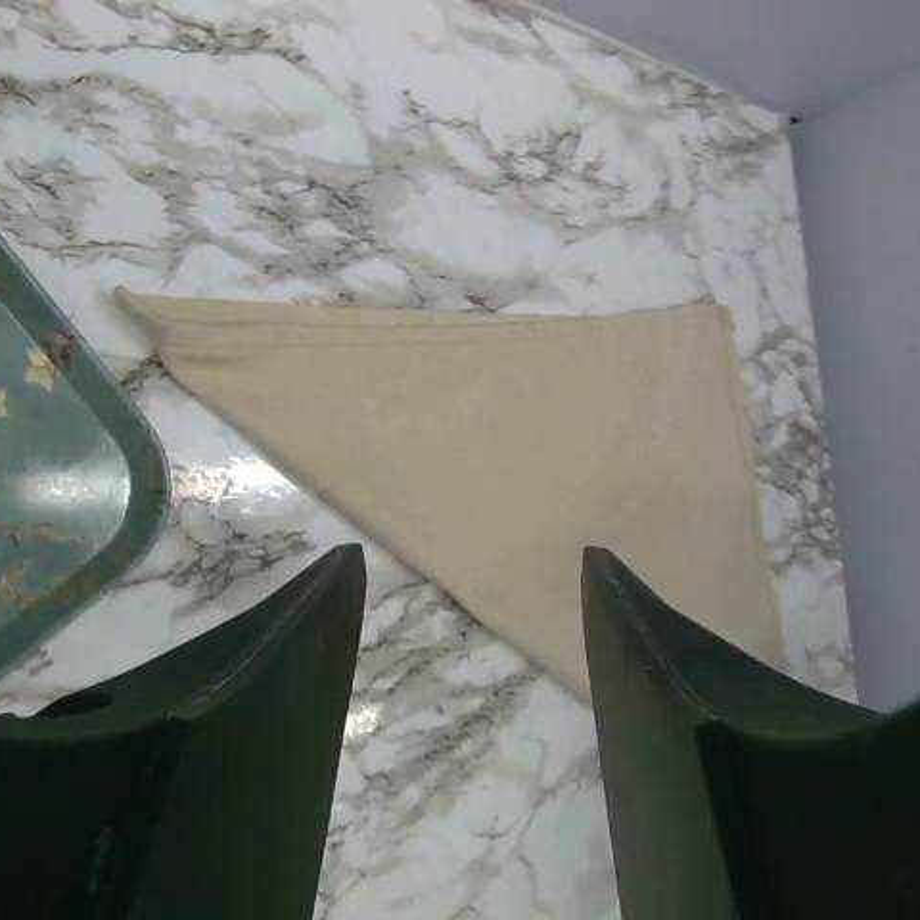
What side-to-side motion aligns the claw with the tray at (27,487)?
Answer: left 179 millimeters
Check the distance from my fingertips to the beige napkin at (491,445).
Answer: 304 millimeters
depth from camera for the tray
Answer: 291 millimeters
